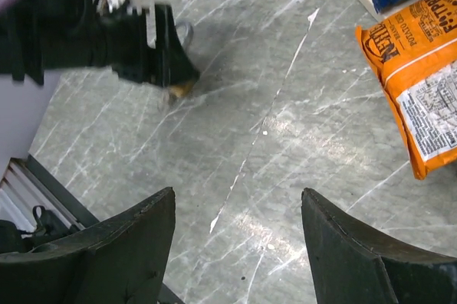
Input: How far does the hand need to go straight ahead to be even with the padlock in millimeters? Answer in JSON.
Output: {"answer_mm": 282}
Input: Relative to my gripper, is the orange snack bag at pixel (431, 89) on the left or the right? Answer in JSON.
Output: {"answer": "right"}
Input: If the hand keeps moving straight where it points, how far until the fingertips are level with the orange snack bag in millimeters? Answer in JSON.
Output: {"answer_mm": 125}
